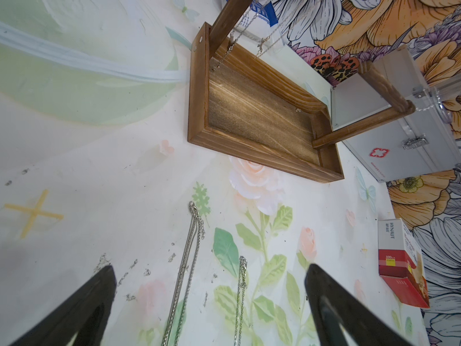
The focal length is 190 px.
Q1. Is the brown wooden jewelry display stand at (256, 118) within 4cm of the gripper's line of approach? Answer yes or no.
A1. no

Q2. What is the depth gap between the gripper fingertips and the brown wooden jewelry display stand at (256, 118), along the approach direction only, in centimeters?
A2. 25.1

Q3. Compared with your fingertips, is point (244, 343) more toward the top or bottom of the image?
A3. bottom

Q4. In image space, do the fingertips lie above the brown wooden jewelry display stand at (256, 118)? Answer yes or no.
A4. no

